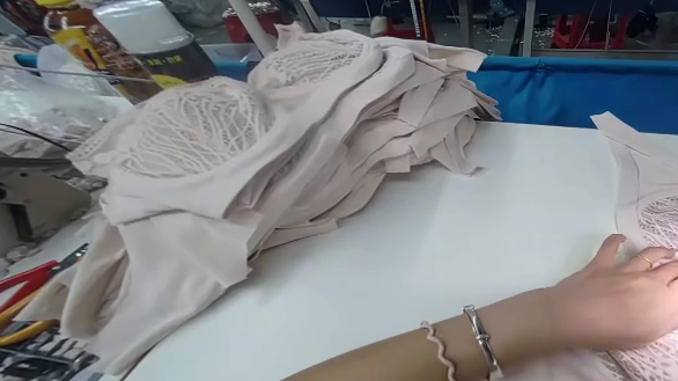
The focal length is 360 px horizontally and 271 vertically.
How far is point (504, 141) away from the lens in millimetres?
447

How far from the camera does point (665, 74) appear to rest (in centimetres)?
51.0

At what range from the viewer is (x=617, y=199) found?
316mm

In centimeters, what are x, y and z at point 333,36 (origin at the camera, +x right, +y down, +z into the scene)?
(0.4, -20.6, 42.7)

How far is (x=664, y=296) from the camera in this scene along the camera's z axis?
0.641 feet

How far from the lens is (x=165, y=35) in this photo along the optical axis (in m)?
0.472

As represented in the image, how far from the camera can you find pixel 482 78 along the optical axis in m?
0.693

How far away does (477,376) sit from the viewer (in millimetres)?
192

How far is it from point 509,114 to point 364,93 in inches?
18.04

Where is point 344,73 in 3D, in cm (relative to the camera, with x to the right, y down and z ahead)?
(1.1, -13.9, 36.8)

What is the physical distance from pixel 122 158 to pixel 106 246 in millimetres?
106

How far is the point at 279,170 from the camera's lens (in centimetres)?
32.7

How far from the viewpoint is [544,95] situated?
649mm

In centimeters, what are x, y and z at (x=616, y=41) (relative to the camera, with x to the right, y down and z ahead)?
(150.1, -113.6, 177.9)
